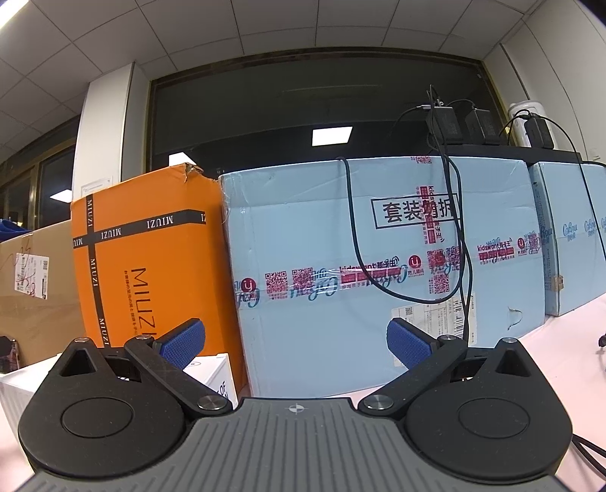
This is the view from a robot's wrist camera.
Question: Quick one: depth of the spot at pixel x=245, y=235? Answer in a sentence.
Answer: Looking through the camera, the spot at pixel x=245, y=235 is about 0.31 meters away.

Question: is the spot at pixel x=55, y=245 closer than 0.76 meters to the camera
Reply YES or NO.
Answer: YES.

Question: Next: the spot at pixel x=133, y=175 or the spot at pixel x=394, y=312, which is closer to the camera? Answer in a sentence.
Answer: Between the spot at pixel x=133, y=175 and the spot at pixel x=394, y=312, the one more in the foreground is the spot at pixel x=394, y=312.

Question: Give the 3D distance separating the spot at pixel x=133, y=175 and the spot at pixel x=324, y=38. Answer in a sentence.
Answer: Between the spot at pixel x=133, y=175 and the spot at pixel x=324, y=38, the distance is 1.90 meters.

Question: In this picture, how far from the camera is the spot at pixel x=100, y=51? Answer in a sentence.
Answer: The spot at pixel x=100, y=51 lies at roughly 1.37 meters from the camera.

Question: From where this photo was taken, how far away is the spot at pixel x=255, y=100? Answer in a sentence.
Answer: In this image, the depth of the spot at pixel x=255, y=100 is roughly 2.65 meters.

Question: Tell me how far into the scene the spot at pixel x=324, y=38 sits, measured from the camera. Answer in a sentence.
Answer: In this image, the depth of the spot at pixel x=324, y=38 is roughly 1.86 meters.

